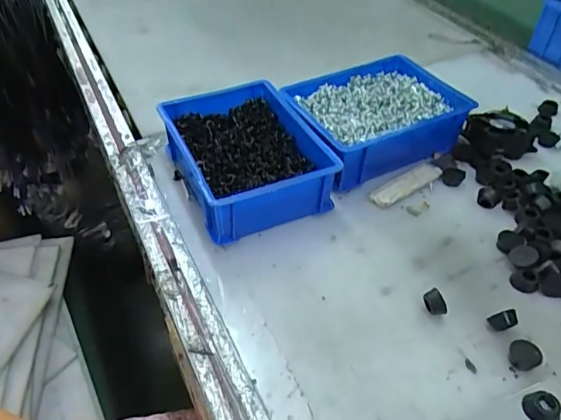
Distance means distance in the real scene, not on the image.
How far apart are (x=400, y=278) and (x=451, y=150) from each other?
0.231 meters

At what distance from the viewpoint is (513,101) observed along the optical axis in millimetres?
704

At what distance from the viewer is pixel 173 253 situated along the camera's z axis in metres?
0.485

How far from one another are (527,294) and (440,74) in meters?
0.432

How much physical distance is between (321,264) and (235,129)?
0.210m

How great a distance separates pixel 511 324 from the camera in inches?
16.75

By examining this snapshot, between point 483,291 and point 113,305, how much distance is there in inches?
43.36

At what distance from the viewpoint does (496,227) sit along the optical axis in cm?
52.6

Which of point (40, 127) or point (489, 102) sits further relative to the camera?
point (40, 127)

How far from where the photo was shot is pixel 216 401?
375 millimetres

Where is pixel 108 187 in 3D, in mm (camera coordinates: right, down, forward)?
(-484, -64, 1336)

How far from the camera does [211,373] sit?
0.391 metres

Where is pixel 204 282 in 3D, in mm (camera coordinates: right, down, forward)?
(-75, 71, 464)

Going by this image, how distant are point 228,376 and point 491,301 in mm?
254

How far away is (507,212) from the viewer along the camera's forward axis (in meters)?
0.539

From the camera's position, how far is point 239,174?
531 millimetres

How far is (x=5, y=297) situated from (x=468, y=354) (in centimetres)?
102.5

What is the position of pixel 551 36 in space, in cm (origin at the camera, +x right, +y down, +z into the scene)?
(42.0, -26.8, 78.4)

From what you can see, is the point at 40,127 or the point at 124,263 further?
the point at 124,263

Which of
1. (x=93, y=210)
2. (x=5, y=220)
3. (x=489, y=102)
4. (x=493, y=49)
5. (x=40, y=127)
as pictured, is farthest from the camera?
(x=93, y=210)

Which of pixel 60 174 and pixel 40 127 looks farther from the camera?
pixel 60 174

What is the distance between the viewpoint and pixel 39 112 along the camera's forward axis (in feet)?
3.444

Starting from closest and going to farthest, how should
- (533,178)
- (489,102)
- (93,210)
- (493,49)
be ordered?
(533,178), (489,102), (493,49), (93,210)
